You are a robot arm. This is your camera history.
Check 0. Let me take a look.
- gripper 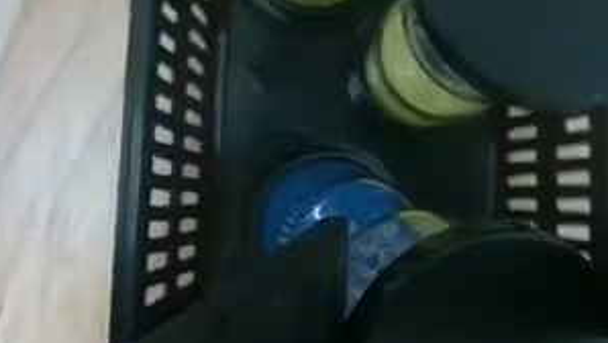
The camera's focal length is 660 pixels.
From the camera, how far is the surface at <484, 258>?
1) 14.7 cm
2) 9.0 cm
2) 9.0 cm
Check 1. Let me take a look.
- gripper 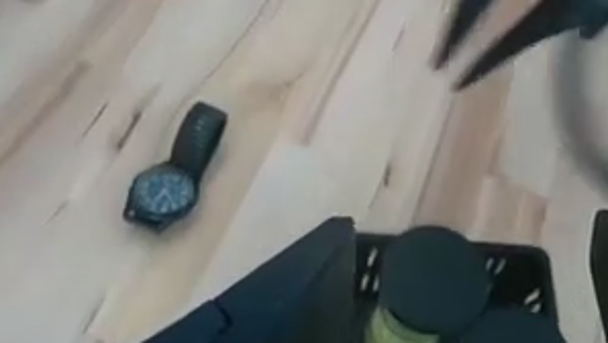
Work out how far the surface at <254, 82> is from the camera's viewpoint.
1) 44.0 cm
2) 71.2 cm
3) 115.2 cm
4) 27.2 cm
1) 44.0 cm
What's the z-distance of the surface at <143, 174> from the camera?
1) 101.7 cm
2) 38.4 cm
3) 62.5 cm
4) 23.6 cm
2) 38.4 cm
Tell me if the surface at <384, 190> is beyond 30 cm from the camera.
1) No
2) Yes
2) Yes
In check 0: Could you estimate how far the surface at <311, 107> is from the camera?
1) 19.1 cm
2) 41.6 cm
1) 19.1 cm
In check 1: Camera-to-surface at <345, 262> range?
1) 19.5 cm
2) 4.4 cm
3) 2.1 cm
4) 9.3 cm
4) 9.3 cm
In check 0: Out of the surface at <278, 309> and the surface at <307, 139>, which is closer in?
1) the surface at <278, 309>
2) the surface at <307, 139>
1) the surface at <278, 309>
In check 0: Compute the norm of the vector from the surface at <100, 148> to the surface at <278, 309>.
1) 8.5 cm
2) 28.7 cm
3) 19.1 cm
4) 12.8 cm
4) 12.8 cm
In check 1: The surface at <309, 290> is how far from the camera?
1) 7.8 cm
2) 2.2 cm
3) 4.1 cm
1) 7.8 cm
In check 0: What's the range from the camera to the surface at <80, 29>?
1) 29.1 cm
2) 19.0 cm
2) 19.0 cm
